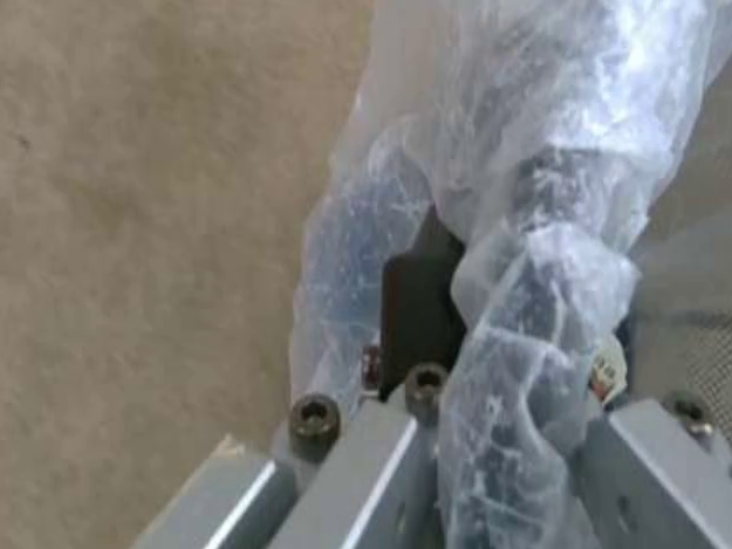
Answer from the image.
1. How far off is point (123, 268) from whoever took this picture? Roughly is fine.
363 millimeters
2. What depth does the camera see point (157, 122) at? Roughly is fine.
373 millimeters
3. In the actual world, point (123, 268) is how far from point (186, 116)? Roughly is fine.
82 millimeters
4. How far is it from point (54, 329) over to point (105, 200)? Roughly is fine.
65 millimeters
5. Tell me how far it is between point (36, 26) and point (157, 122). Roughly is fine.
84 millimeters
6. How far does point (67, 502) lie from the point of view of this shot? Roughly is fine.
347 millimeters
